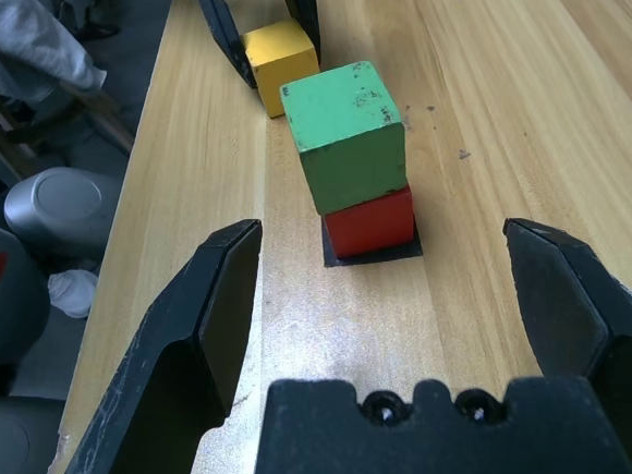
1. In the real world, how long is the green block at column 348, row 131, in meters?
0.055 metres
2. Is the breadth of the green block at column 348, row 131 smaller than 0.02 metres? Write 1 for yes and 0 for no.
0
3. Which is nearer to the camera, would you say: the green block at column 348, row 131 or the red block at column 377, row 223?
The green block
